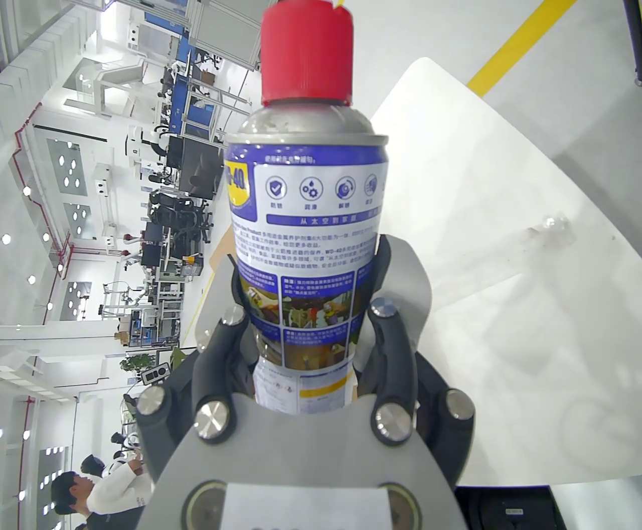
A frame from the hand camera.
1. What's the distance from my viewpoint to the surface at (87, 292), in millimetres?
5712 mm from the camera.
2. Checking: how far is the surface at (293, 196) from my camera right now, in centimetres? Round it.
About 7 cm from the camera.
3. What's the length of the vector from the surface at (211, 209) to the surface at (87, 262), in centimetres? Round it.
Approximately 418 cm.
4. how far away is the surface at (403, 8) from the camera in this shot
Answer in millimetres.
Close to 1165 mm.
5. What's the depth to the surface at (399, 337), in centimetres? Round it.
About 7 cm.
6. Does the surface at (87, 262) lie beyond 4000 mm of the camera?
yes
